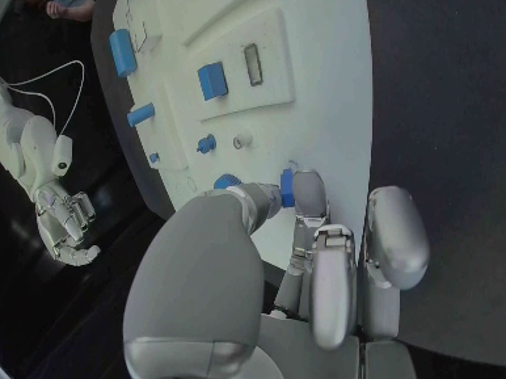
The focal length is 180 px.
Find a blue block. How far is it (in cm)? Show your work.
Location: (213, 81)
Edge pixels: (208, 64), (216, 96)
Size in the image = √((216 − 208)² + (96 − 64)²) = 33 px
True size ≈ 2.2 cm
Distance = focal length × true size ÷ size in the image = 180 × 2.2 ÷ 33 = 12.0 cm
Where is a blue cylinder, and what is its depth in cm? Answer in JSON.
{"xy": [140, 114], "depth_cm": 19.2}
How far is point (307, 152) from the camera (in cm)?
13.3
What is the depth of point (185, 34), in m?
0.124
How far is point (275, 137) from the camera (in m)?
0.141
